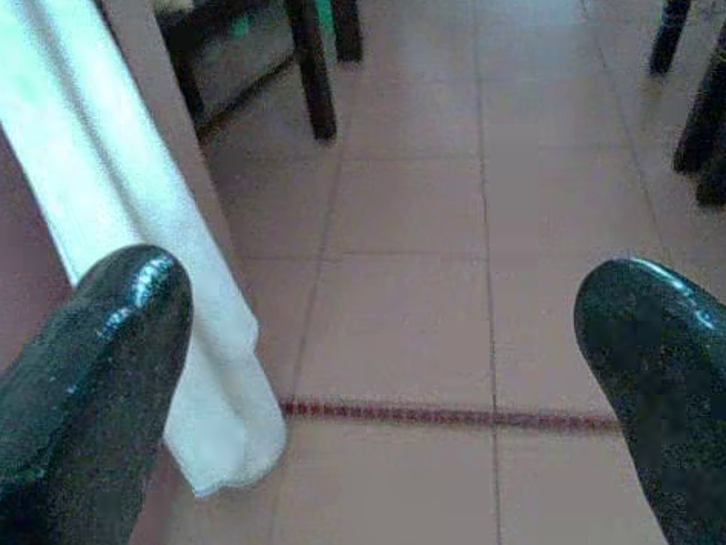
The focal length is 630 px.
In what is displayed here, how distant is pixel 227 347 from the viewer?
2.026 feet

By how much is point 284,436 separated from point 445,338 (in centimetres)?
26.7

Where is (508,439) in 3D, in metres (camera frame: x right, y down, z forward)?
(0.187, 0.216, 0.816)

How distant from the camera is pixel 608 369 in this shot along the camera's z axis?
96 mm

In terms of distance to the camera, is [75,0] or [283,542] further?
[283,542]

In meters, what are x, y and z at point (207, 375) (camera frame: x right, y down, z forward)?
(-0.146, 0.096, 0.580)

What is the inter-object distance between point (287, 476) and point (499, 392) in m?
0.302

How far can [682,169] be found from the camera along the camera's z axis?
102.8 centimetres

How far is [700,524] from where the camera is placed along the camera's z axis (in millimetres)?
75

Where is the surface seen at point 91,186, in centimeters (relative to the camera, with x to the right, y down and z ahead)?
(-18.2, -5.7, 40.6)

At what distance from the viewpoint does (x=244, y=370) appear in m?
0.662

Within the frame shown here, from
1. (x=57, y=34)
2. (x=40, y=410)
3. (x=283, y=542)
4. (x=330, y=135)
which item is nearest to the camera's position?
(x=40, y=410)

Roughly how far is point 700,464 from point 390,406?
79.0 cm

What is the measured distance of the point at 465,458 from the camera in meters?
0.807

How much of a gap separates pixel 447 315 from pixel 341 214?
262 mm

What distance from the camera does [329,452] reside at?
822mm

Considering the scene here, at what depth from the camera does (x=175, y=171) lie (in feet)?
1.586

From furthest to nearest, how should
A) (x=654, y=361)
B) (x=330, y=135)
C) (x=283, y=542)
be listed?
(x=330, y=135) → (x=283, y=542) → (x=654, y=361)

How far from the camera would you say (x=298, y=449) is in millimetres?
825

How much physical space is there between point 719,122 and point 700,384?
104.5cm

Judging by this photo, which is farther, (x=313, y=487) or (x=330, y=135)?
(x=330, y=135)
